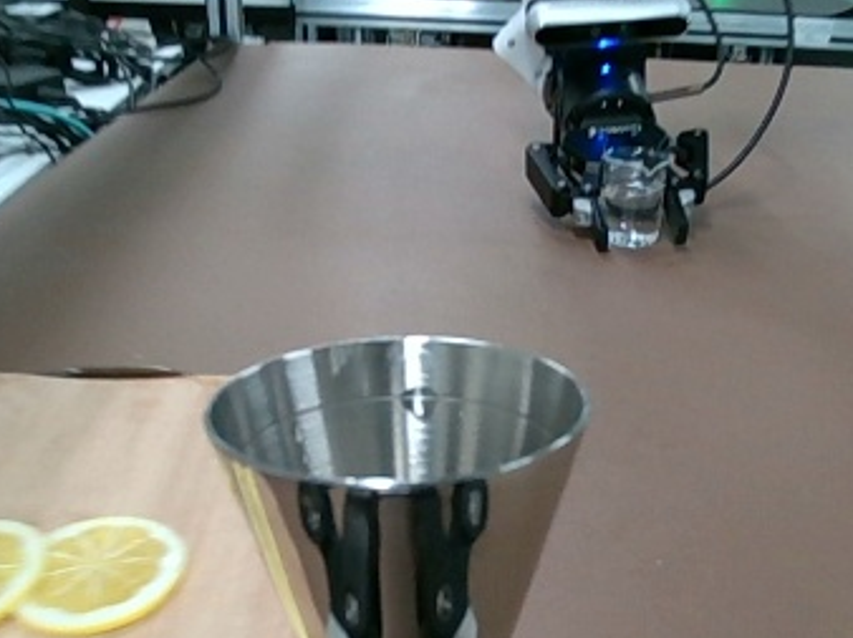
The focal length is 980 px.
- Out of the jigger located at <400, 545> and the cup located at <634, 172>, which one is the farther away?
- the cup
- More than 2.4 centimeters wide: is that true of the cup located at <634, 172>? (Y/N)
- Y
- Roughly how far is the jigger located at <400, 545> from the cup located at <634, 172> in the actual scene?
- 58.8 centimeters
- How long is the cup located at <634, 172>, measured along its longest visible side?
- 7.1 centimeters
